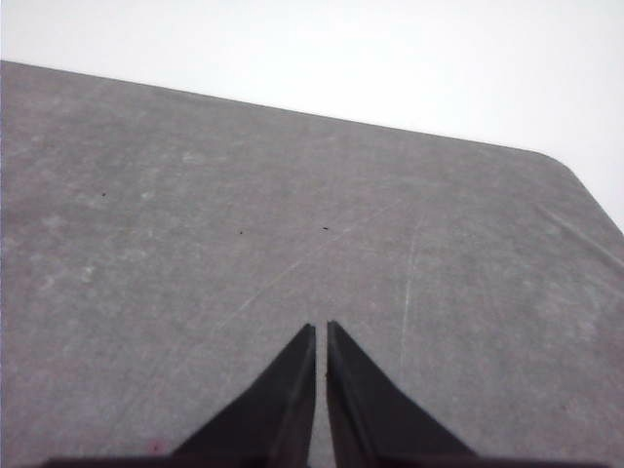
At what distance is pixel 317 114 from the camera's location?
68.8 centimetres

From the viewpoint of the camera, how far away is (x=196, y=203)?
45.6 cm

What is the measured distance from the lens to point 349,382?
0.292ft

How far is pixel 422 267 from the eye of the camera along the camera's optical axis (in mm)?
435

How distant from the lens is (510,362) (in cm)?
35.8

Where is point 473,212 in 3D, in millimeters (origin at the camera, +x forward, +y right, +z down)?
(535, 185, -25)

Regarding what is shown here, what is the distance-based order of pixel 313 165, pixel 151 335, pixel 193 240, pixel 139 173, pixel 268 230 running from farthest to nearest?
1. pixel 313 165
2. pixel 139 173
3. pixel 268 230
4. pixel 193 240
5. pixel 151 335

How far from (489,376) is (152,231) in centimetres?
31.6

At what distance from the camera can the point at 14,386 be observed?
275 millimetres

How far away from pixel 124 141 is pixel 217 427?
0.523 metres

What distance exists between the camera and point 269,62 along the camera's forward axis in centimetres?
64.2

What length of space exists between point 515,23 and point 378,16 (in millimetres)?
183

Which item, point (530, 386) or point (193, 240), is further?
point (193, 240)

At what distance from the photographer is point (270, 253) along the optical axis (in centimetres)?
41.5

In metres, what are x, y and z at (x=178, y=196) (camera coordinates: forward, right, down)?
(0.460, -0.147, -0.038)

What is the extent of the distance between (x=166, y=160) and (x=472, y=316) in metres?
0.371

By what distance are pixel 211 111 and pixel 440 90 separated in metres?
0.337

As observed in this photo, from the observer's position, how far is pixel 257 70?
2.134 ft

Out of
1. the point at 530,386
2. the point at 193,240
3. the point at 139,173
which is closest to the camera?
the point at 530,386

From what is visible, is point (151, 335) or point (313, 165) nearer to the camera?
point (151, 335)

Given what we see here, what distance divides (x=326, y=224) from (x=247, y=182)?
108 millimetres

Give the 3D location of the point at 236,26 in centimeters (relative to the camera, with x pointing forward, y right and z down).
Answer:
(61.4, -11.6, -28.6)
